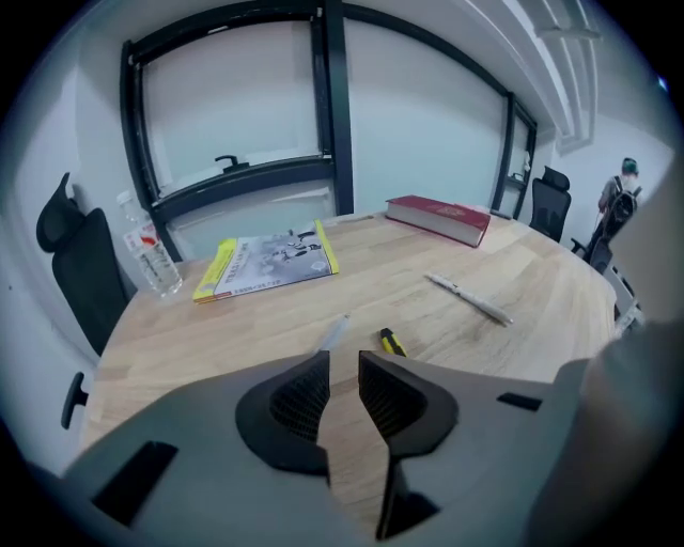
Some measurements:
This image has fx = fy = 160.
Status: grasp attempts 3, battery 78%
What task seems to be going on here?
A gripper appears to be reaching toward small pen-like items on a table, probably to pick one up.
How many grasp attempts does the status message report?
3 attempts
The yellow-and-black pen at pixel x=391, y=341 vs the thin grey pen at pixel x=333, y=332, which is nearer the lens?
yellow-and-black pen
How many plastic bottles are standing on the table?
One bottle
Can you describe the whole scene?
A gripper with dark fingertips is held over a light wooden table that has a clear bottle, a magazine, a thick red book and some pen-like items on it. Behind the table are dark-framed windows or panels and black office chairs. A person wearing a backpack is in the background on the right.
